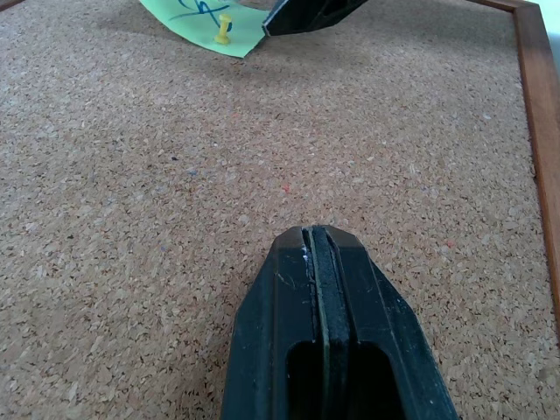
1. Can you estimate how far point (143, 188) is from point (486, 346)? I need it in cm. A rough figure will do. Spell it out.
Eleven centimetres.
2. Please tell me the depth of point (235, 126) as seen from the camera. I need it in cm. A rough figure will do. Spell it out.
Fourteen centimetres.
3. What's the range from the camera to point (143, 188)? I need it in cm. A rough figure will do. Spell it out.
Twelve centimetres.
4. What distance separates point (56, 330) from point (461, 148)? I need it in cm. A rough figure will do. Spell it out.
Fifteen centimetres.
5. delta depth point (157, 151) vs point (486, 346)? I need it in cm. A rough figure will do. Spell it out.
Three centimetres.
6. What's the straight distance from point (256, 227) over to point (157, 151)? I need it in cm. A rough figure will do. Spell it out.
Five centimetres.
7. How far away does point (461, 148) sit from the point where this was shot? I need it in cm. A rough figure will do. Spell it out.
Fourteen centimetres.
